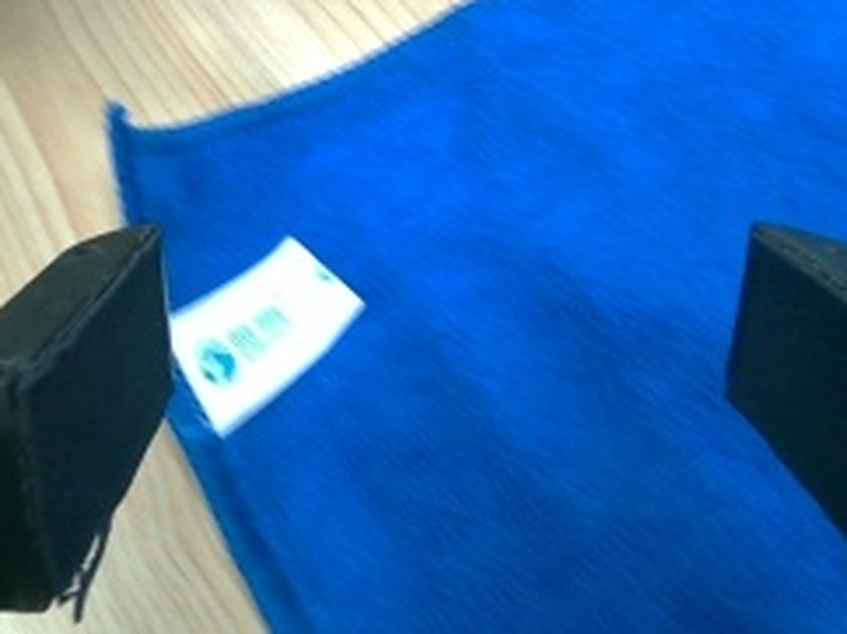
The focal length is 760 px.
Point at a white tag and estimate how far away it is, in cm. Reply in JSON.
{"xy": [250, 334], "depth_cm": 14.2}
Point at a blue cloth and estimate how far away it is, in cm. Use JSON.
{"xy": [824, 57], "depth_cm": 16.2}
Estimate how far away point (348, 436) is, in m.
0.133
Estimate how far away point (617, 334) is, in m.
0.137
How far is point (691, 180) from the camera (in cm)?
15.1
